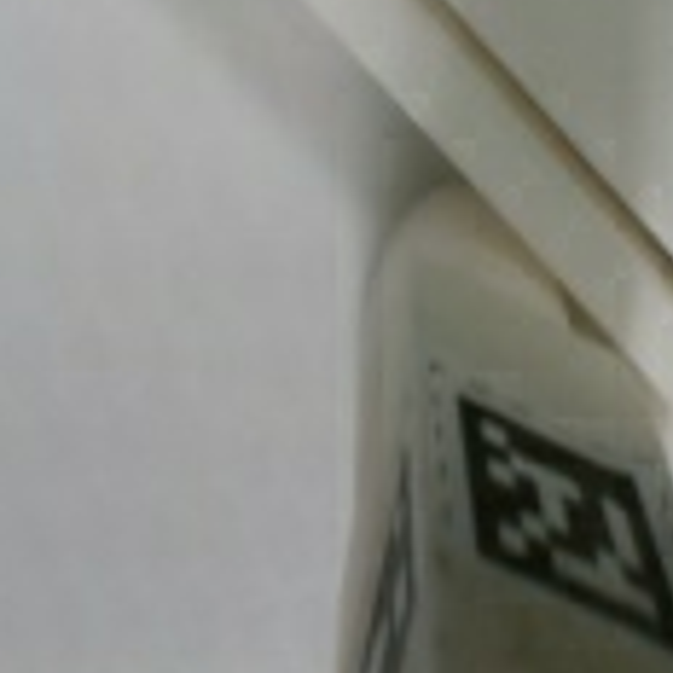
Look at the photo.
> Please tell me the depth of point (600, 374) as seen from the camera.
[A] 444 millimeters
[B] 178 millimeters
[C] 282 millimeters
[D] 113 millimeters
[D]
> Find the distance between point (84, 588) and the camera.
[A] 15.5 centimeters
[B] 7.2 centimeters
[A]
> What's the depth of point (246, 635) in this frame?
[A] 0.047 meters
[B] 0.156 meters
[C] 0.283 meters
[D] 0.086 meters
[B]
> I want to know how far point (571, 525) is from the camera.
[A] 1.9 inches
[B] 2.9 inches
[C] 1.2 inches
[B]
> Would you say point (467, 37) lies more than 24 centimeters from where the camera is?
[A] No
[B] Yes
[A]
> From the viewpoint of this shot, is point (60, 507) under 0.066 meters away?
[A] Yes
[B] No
[B]
